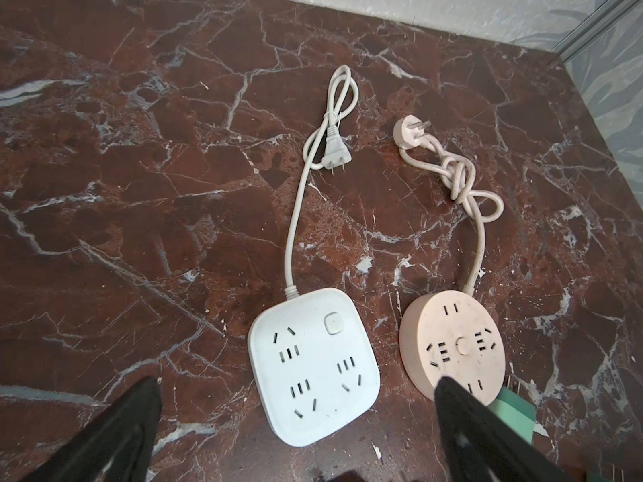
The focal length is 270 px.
Question: Coming at the white square socket block at pixel (x=314, y=365) from the side opposite the round beige power strip: is that the right or left in the camera image?
Answer: left

Question: Which side of the round beige power strip, left or right in the camera view, faces away from the white square socket block at pixel (x=314, y=365)?
Answer: right

Question: In a re-render with exponential distance fog, which would show stronger contrast, the plug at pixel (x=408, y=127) or the white square socket block at pixel (x=314, y=365)?
Answer: the white square socket block

Question: Would a depth camera at this viewpoint give the white square socket block at pixel (x=314, y=365) a greater depth reading than the plug?
Answer: no

